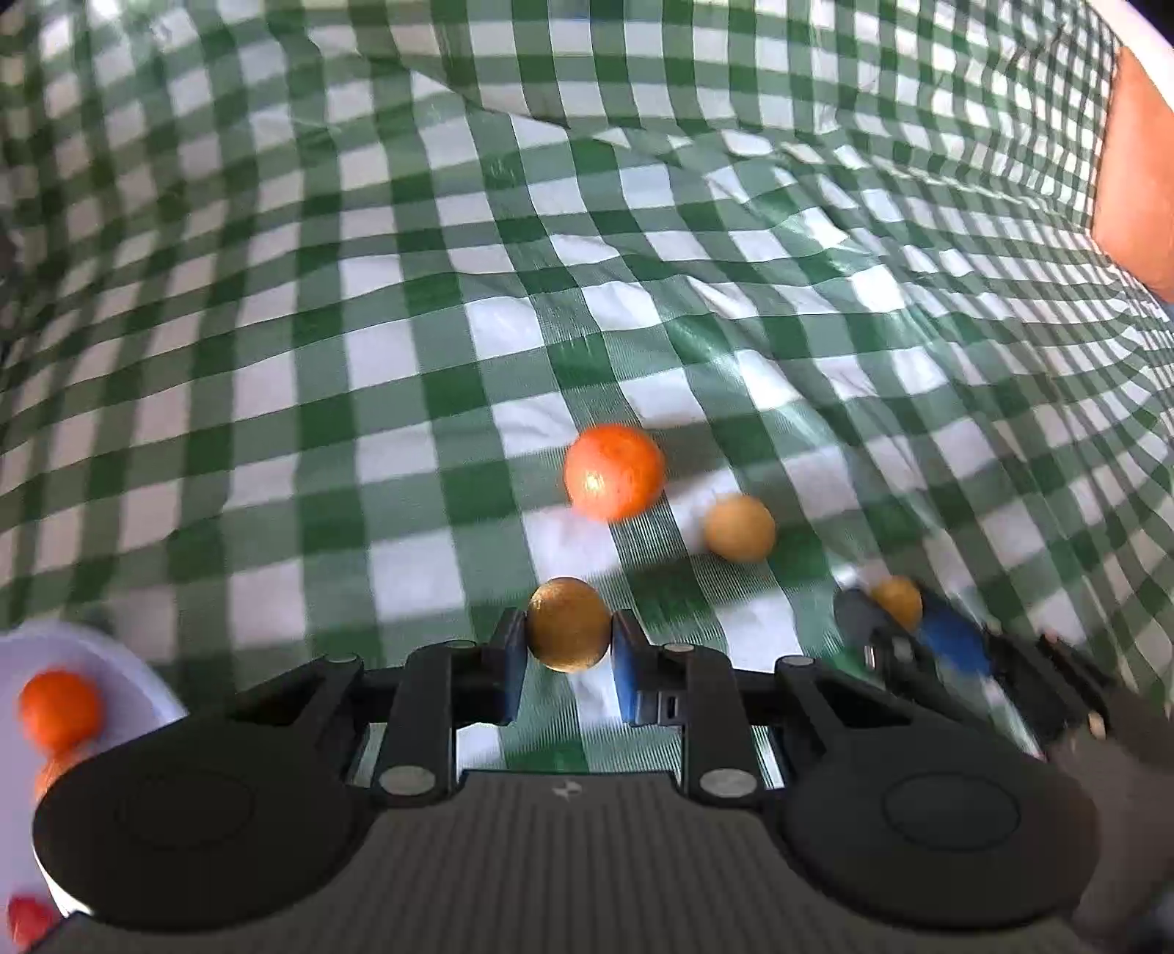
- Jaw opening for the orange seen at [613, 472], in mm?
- Approx. 37 millimetres
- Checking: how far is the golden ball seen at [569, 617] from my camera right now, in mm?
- Approx. 139 millimetres
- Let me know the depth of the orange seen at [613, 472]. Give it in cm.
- Approx. 19.4 centimetres
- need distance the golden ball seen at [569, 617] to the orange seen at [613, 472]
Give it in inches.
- Approx. 2.7 inches
